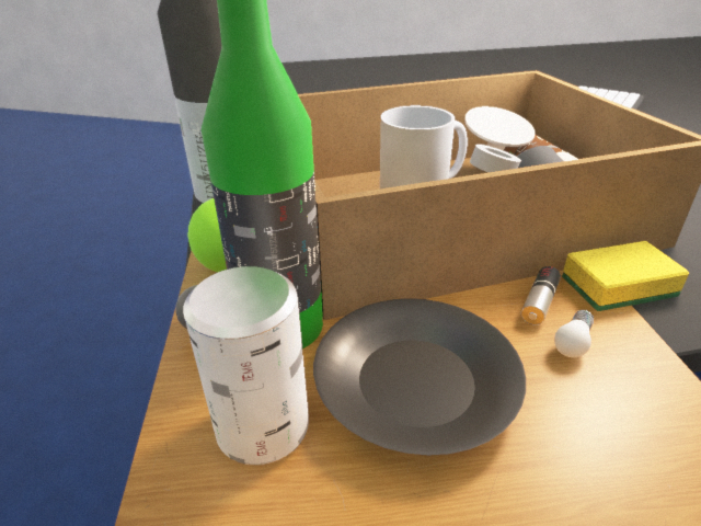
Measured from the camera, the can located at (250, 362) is 28 centimeters away.
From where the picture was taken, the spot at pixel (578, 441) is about 35 centimeters away.
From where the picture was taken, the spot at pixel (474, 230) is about 46 centimeters away.
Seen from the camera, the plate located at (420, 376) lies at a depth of 40 centimeters.
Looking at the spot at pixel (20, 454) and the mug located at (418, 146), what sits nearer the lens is the mug located at (418, 146).
